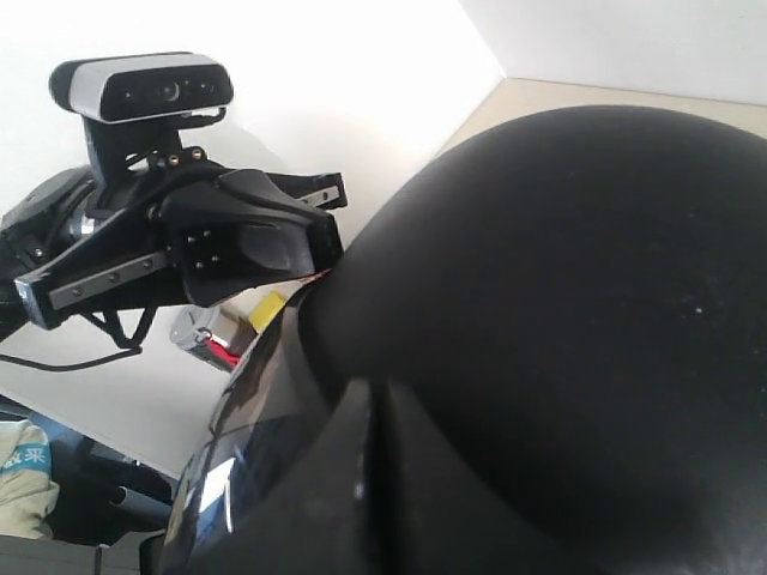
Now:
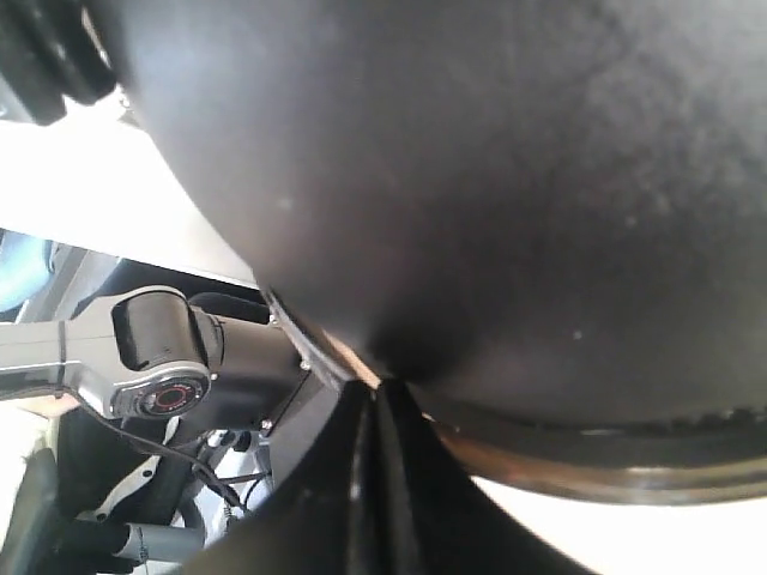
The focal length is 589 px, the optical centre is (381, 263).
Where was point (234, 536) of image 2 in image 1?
on the gripper
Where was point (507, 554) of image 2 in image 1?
on the gripper
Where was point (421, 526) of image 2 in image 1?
on the gripper
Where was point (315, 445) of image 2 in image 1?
on the gripper
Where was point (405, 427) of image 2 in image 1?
on the gripper
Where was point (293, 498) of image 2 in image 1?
on the gripper
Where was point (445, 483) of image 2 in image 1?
on the gripper
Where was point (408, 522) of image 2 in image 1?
on the gripper
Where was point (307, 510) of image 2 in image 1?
on the gripper
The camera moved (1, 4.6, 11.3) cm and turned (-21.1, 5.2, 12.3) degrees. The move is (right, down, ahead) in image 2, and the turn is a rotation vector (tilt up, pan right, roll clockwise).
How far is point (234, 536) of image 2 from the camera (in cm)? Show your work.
In image 1: it moves with the camera, so can't triangulate
Estimated depth ~ 6.6 cm
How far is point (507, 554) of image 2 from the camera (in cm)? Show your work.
In image 1: it moves with the camera, so can't triangulate
Estimated depth ~ 6.3 cm
